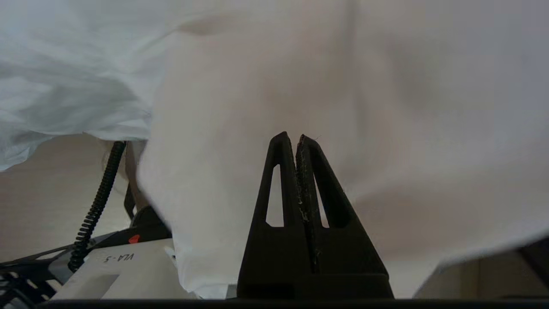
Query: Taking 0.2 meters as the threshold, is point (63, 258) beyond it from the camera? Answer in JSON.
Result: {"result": true}
